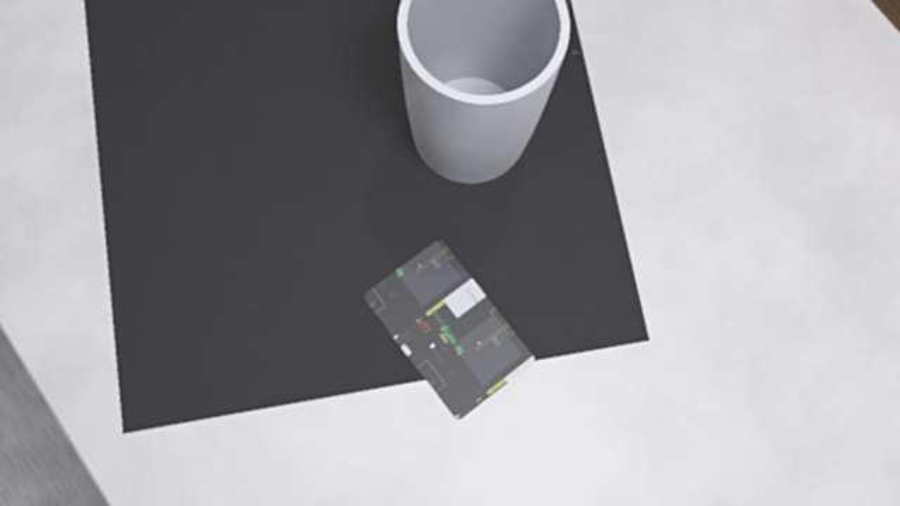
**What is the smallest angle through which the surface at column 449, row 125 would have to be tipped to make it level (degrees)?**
89 deg

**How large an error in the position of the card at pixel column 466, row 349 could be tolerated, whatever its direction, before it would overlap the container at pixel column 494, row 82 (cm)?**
3.6 cm

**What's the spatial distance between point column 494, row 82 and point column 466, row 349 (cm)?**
15.5 cm

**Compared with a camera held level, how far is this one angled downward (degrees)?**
77 deg

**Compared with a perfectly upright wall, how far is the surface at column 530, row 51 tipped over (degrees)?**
2 deg

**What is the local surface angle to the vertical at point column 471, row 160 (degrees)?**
3 deg

